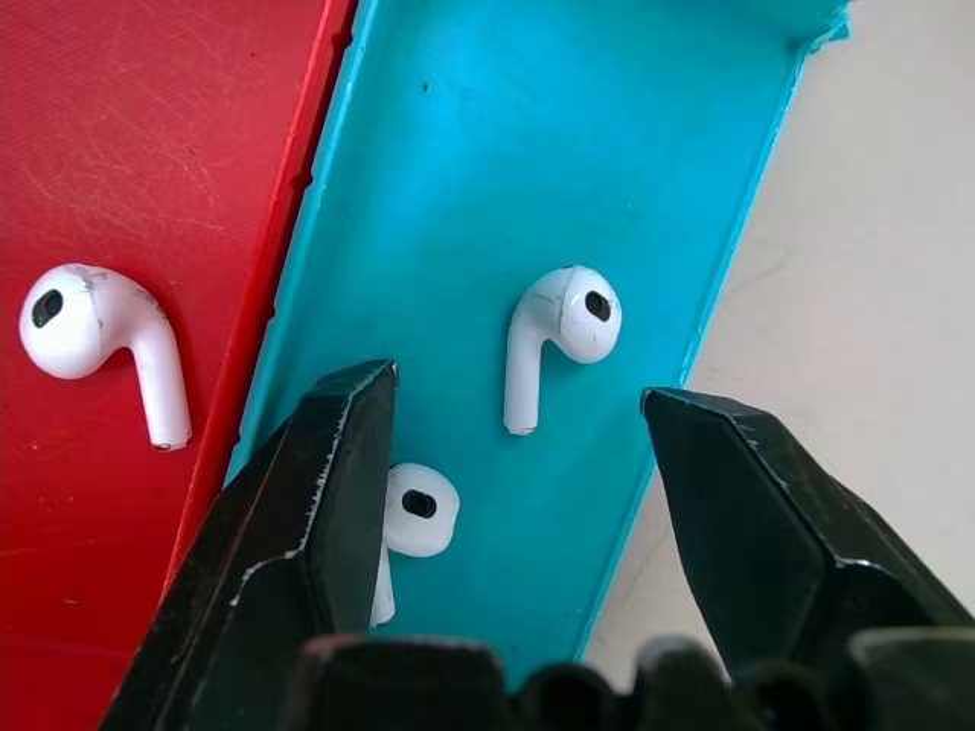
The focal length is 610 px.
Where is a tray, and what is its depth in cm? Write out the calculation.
Pixel: (457, 153)
Opposite edges: (309, 188), (697, 351)
Size in pixels = sqrt((697 - 309)^2 + (351 - 188)^2) = 421 px
True size ≈ 7.7 cm
Distance from the camera = focal length * true size / size in pixels = 610 * 7.7 / 421 = 11.2 cm
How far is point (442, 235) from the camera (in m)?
0.11
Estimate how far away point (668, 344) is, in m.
0.12
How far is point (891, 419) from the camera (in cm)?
13.6
